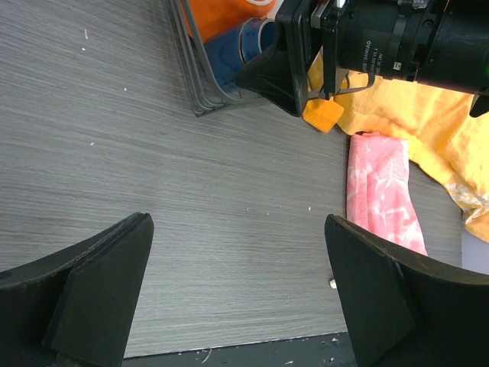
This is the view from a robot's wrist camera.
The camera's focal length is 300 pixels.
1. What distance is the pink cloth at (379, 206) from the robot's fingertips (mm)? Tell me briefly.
Around 414 mm, I'd say.
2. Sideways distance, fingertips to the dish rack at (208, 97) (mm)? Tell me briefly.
Just about 40 mm left.
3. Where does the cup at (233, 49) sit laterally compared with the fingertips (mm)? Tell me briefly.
Roughly 6 mm left.
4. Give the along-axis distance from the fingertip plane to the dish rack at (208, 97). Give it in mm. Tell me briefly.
Still 236 mm.
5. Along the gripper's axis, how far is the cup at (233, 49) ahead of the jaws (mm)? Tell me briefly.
Roughly 199 mm.
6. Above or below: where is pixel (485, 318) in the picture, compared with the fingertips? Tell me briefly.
In the picture, pixel (485, 318) is below the fingertips.
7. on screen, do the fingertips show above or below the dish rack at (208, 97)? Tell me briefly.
In the camera image, the fingertips are below the dish rack at (208, 97).
